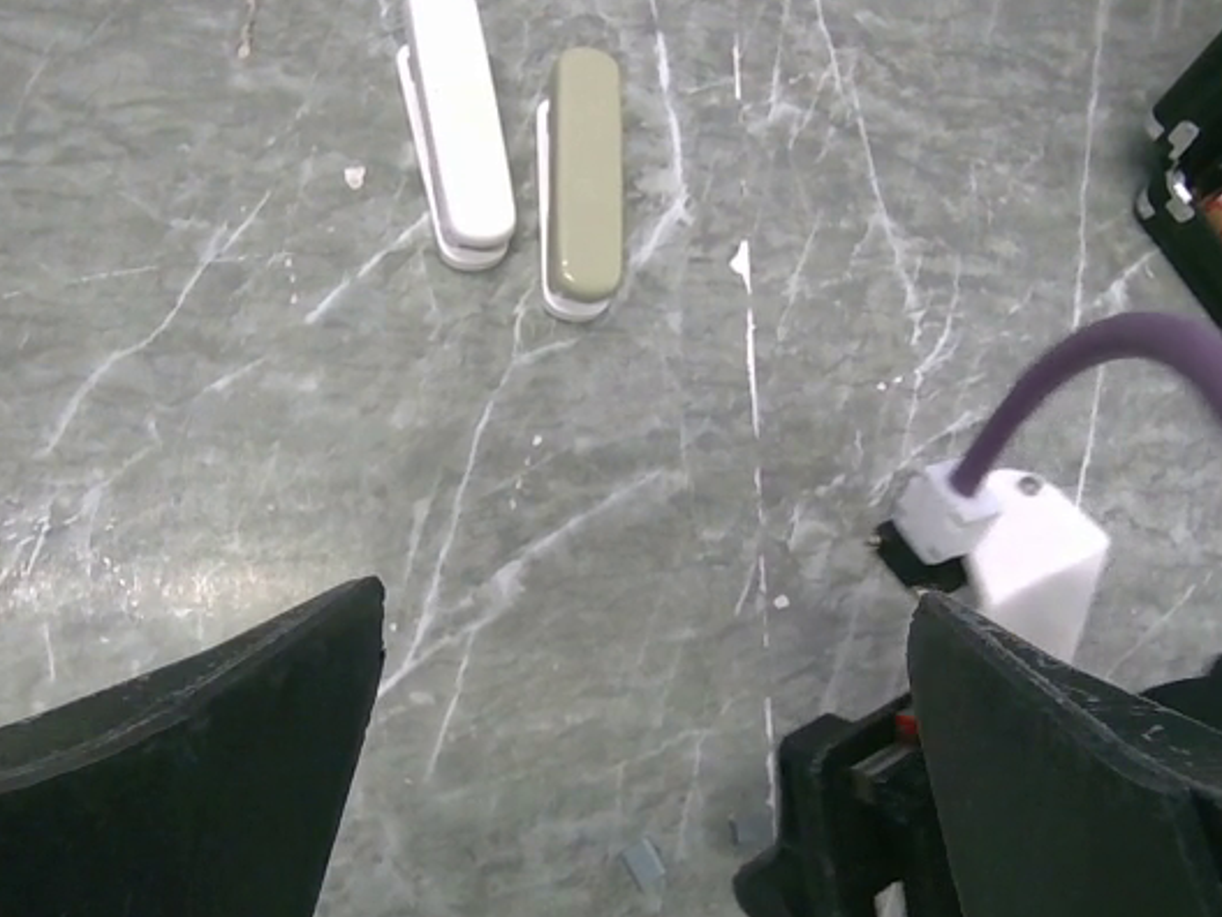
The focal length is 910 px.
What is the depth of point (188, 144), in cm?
35.9
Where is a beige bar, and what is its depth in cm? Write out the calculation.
Location: (586, 221)
Endpoints: (586, 47), (586, 302)
Span in pixels = 302 - 47 = 255 px
True span: about 10.6 cm
Distance = focal length * true span / span in pixels = 910 * 10.6 / 255 = 37.8 cm
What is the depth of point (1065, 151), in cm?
52.3
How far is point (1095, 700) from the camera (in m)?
0.096
